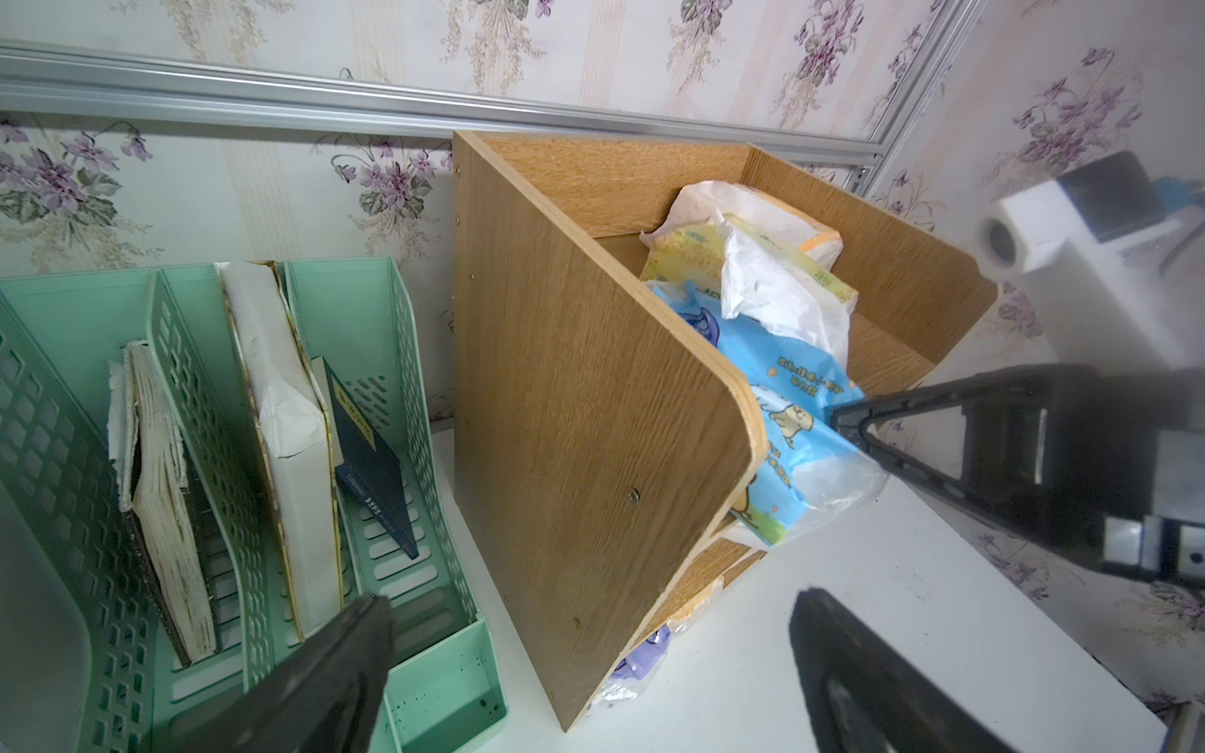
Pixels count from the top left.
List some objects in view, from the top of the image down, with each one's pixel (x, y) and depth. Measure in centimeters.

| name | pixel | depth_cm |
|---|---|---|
| thick white book | [289, 420] | 25.2 |
| wooden shelf box | [604, 447] | 21.3 |
| dark blue book | [365, 465] | 39.5 |
| purple plastic package | [643, 658] | 38.6 |

